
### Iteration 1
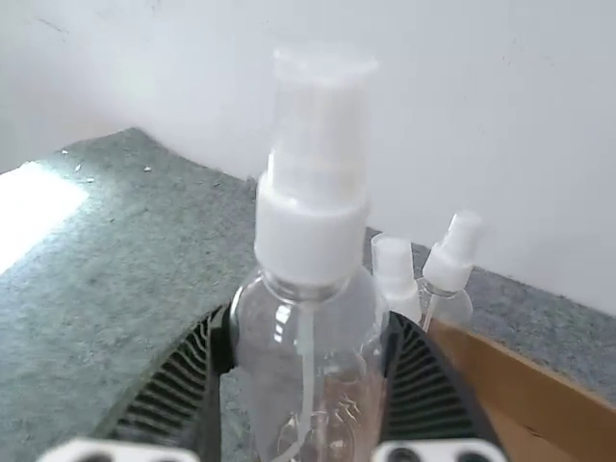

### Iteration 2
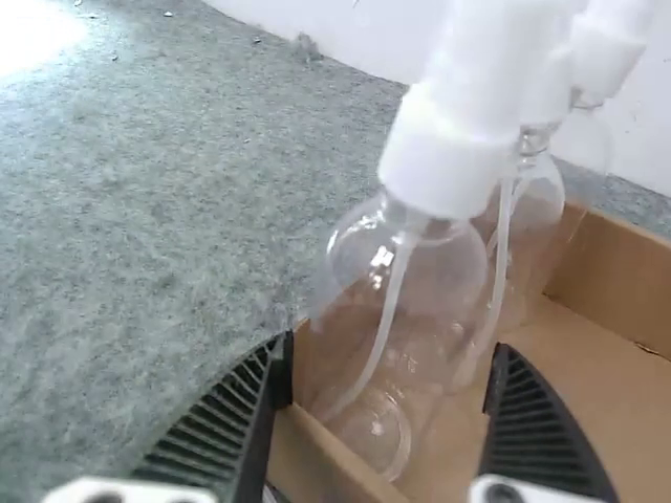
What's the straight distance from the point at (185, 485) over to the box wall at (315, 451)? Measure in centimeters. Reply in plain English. About 5.0 centimetres.
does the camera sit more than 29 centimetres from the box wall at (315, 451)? No
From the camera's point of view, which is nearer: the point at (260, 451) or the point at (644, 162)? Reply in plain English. I'd say the point at (260, 451).
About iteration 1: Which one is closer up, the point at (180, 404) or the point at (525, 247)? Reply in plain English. Pretty sure it's the point at (180, 404).
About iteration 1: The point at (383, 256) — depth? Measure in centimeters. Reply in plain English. That's 24.3 centimetres.
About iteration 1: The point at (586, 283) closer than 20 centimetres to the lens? No
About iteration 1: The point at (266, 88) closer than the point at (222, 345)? No
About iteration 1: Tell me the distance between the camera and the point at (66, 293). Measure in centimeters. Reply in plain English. It's roughly 45.2 centimetres from the lens.
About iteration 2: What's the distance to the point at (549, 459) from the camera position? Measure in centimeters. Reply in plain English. Looks like 8.2 centimetres.
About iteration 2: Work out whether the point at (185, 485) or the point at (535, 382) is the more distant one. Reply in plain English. The point at (535, 382) is the farther one.
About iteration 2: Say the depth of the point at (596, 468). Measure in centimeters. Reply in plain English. Somewhere near 7.9 centimetres.
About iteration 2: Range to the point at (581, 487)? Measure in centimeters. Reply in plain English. 7.6 centimetres, roughly.
